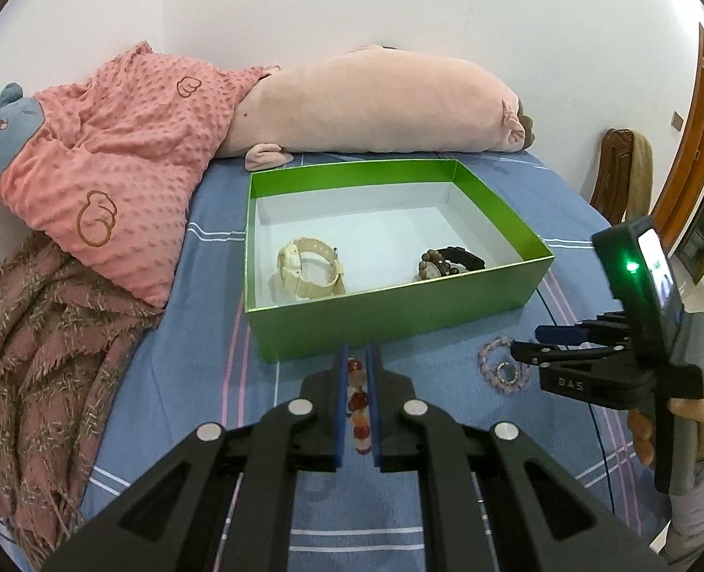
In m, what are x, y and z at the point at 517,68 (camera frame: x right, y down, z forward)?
(0.479, -0.625, 0.574)

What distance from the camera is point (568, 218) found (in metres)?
0.422

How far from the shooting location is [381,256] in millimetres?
326

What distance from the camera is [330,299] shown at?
19.1 cm

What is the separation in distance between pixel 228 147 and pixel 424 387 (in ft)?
1.644

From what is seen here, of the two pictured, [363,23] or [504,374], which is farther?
[363,23]

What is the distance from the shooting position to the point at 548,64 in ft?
1.809

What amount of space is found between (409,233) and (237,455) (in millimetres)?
330

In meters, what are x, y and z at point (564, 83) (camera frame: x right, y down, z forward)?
(0.688, -0.649, 0.589)

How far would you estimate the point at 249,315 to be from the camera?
183 millimetres

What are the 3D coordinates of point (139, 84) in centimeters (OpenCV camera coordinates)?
(-35.3, -32.8, 30.2)

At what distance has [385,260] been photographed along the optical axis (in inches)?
12.68

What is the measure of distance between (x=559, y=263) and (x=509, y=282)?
17.8 centimetres

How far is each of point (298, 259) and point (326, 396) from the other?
7.30 inches

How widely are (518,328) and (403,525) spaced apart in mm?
213

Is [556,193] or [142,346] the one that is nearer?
[142,346]

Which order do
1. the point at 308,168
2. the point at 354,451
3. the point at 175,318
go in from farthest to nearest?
the point at 308,168 → the point at 175,318 → the point at 354,451

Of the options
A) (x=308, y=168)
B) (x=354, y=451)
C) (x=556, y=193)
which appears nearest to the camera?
(x=354, y=451)

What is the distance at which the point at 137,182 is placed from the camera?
26.0cm

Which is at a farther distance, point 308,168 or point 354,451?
point 308,168

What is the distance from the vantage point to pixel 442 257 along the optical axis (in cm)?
29.0

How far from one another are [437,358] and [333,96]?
0.451m

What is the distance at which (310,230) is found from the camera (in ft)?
1.156
